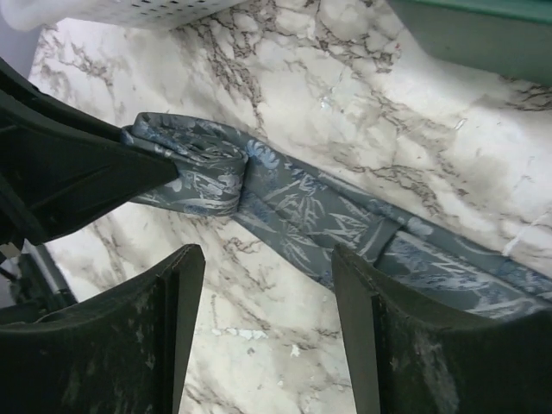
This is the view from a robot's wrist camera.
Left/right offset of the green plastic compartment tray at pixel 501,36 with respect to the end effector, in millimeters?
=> 79 millimeters to the right
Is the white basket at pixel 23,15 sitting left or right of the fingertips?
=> left
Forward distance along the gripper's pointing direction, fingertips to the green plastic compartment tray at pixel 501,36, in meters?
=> 0.032 meters
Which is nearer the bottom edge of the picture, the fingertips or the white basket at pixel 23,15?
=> the fingertips
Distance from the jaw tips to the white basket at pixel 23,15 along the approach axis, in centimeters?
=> 12.3 centimeters
